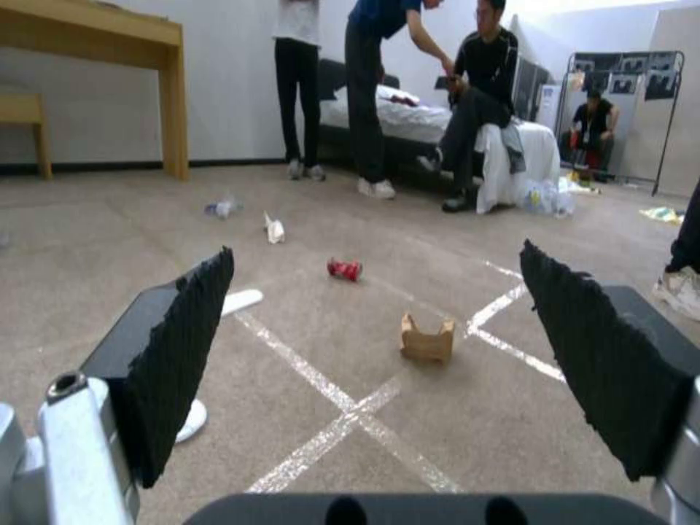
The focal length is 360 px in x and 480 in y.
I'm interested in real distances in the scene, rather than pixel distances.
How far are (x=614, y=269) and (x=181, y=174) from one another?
107.01 inches

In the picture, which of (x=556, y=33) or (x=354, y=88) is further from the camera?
(x=556, y=33)

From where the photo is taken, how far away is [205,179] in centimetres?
267.5

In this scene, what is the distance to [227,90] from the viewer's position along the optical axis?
3073mm

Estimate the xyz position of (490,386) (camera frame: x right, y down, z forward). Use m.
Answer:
(0.353, 0.236, 0.904)

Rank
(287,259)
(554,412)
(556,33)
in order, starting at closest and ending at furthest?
(554,412), (287,259), (556,33)

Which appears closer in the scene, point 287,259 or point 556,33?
point 287,259

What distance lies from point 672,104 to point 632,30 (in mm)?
968

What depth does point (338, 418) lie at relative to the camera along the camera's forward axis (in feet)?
2.498

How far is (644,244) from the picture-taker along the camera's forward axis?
7.741 feet

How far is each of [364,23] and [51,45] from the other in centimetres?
193.5

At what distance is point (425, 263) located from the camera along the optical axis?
161.4cm

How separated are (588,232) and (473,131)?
3.135ft

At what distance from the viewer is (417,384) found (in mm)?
886

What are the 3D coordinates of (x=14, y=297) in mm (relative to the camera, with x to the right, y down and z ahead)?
(-988, 76, 1039)

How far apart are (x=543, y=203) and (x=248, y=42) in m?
2.710

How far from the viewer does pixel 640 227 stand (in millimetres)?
2794

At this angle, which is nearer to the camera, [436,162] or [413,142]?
[436,162]

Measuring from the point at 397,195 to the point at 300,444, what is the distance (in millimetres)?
2318

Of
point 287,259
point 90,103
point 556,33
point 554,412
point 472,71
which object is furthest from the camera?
point 556,33

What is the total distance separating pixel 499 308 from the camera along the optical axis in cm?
129.8

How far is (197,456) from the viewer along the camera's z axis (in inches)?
25.53

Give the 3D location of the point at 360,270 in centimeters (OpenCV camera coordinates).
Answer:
(3.6, 2.0, 139.9)
